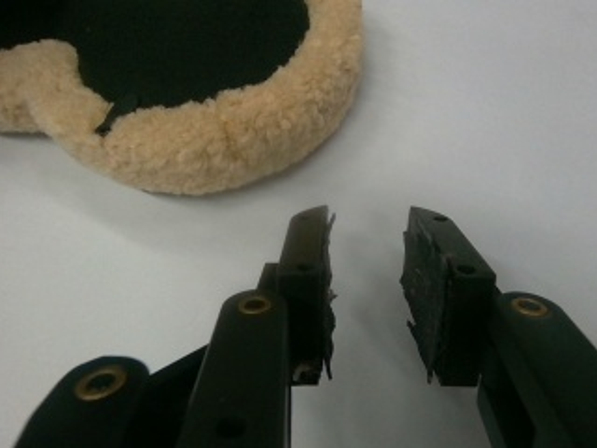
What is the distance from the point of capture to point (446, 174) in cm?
14.4

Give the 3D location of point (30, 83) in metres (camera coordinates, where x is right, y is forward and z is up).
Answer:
(-0.096, 0.152, 0.051)

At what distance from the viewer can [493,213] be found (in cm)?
13.4

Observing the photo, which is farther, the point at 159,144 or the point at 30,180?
the point at 30,180

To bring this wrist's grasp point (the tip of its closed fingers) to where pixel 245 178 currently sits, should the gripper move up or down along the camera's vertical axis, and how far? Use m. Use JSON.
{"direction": "up", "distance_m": 0.022}

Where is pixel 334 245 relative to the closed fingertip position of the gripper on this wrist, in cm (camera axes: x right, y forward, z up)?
(-0.5, 2.6, -0.1)

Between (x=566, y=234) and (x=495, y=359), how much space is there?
8.3cm

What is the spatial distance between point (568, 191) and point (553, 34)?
0.084 metres

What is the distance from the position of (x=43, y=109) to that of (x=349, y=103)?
0.107m

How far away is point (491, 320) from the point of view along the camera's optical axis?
69 millimetres

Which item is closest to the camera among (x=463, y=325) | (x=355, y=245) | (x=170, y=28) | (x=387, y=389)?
(x=463, y=325)

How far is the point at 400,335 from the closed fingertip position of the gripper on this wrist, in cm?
3.2

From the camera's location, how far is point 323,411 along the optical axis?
0.373 feet

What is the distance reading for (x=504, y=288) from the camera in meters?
0.122

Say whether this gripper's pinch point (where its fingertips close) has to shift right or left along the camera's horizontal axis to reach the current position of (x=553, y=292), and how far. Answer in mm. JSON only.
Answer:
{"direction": "right", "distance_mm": 62}

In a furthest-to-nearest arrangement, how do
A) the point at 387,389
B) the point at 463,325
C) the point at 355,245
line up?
the point at 355,245 → the point at 387,389 → the point at 463,325

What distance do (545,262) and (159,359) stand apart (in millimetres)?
122

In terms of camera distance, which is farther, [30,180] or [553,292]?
[30,180]

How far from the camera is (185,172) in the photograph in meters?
0.132

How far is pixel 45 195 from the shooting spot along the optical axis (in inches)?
6.48

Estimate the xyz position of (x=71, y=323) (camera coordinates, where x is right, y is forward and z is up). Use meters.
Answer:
(-0.073, 0.137, -0.033)

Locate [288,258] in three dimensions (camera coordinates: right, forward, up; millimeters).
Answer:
(-2, 78, -7)

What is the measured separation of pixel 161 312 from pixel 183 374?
0.255ft

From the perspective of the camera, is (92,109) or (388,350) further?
(92,109)

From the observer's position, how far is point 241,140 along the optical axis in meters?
0.128

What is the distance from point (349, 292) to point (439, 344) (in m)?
0.055

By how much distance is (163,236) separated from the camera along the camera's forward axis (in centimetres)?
14.8
